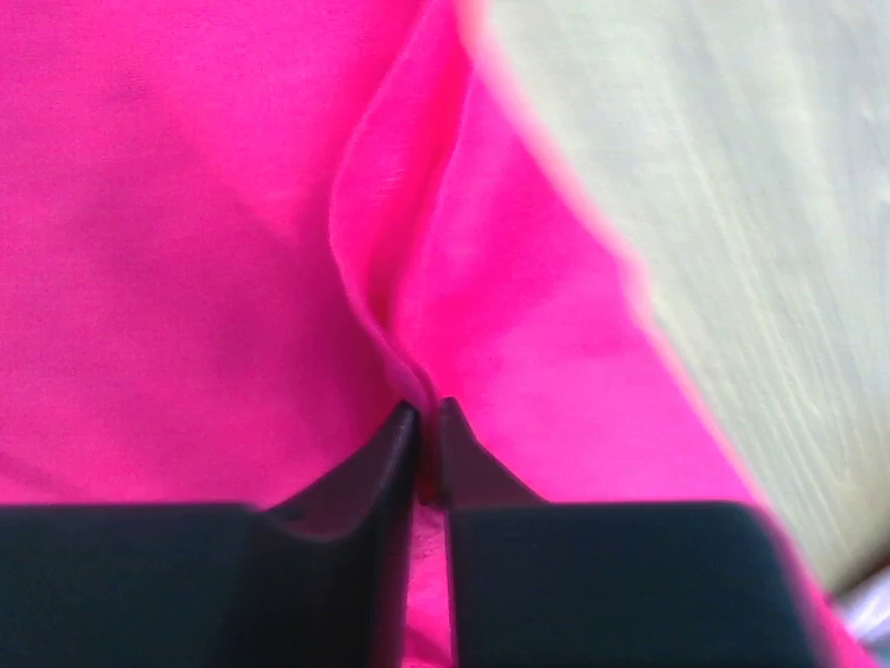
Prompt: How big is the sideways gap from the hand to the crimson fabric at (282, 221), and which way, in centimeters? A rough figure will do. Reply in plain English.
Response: Probably 4 cm to the left.

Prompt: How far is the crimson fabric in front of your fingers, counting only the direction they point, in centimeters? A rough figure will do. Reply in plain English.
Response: 4 cm ahead.

